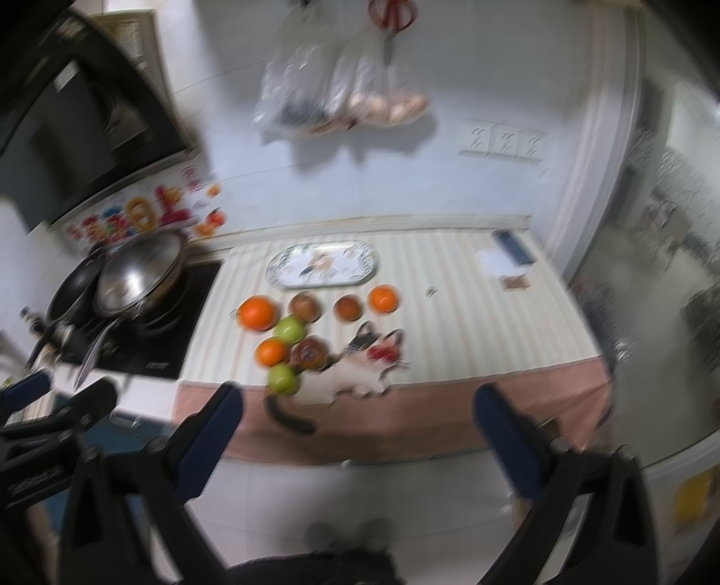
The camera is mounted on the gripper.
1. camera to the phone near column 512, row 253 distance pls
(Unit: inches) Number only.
28.7
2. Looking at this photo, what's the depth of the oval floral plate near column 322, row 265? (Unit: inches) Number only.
28.9
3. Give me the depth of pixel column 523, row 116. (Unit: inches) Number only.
20.5
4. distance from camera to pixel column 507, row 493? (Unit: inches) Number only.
36.0
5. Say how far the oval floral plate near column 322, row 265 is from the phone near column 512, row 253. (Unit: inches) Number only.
22.0
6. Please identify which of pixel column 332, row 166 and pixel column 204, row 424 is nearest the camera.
pixel column 204, row 424
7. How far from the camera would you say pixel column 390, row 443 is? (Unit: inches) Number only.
19.1
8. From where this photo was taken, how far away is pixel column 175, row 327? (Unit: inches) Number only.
24.9
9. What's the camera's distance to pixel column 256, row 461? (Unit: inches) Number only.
22.6
